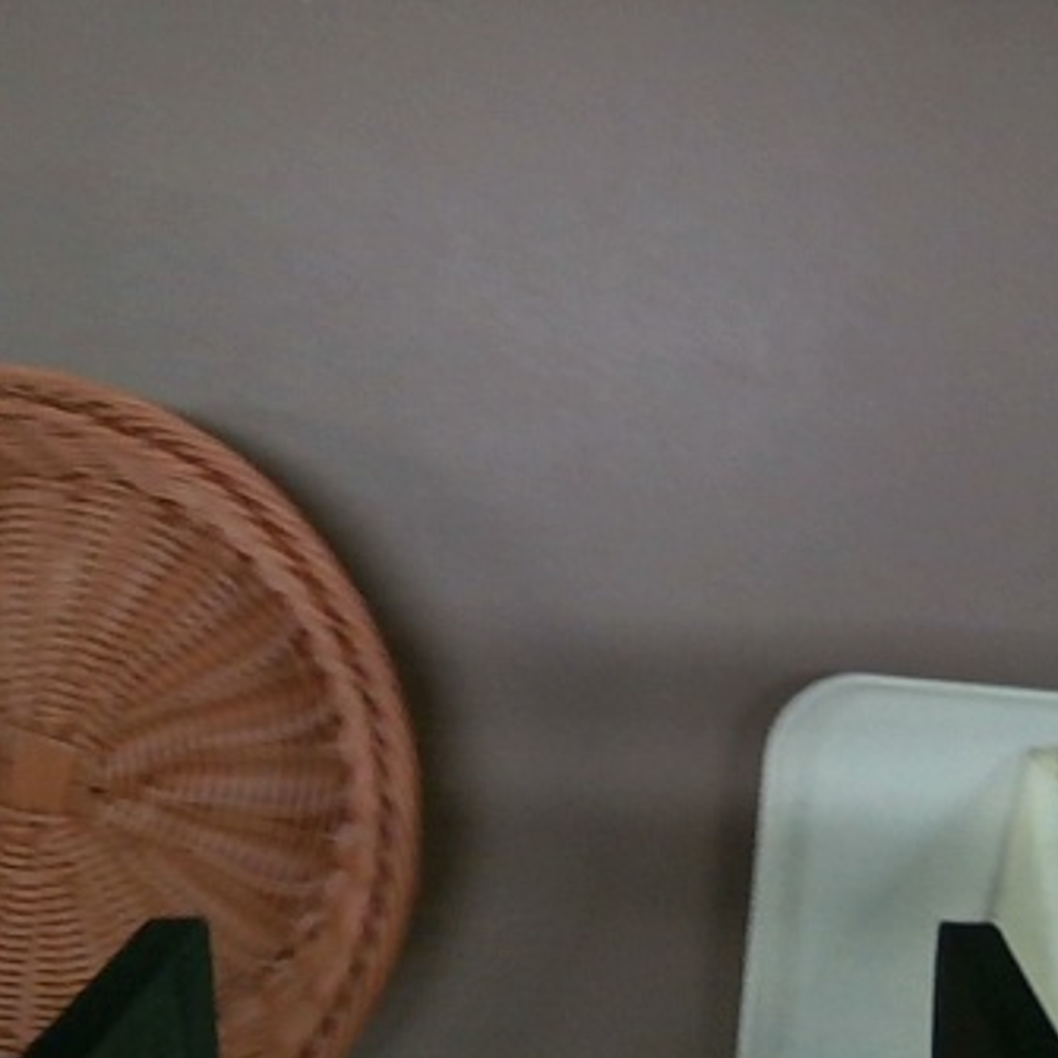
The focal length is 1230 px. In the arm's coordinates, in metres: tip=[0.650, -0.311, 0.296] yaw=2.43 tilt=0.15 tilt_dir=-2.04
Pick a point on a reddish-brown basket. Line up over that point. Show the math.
Reddish-brown basket: pixel (23, 683)
Where the gripper would land: (666, 665)
Error right in the image ≈ -0.236 m
Error up in the image ≈ -0.003 m
Image right, in the arm's axes = (cos(yaw), sin(yaw)) = (cos(2.43), sin(2.43)) = (-0.757, 0.653)
Image up, in the arm's axes = (-sin(yaw), cos(yaw)) = (-0.653, -0.757)
Move = error right × image right + error up × image up = -0.236 × (-0.757, 0.653) + (-0.003) × (-0.653, -0.757) = (0.181, -0.152) m
New position = tip + move = (0.650, -0.311) + (0.181, -0.152) = (0.831, -0.463) m
Distance to move = √(0.181² + (-0.152)²) = 0.236 m
Lined up already (within 0.02 m)? 0.236 ≥ 0.02, so no
